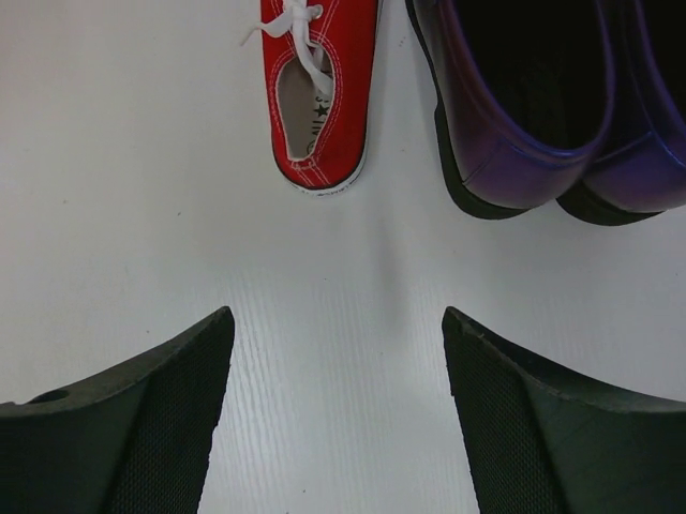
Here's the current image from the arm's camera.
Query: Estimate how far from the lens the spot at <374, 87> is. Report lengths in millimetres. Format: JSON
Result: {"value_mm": 307}
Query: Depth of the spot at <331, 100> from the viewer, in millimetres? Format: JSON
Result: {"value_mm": 265}
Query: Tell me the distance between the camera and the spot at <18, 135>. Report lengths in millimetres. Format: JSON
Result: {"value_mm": 327}
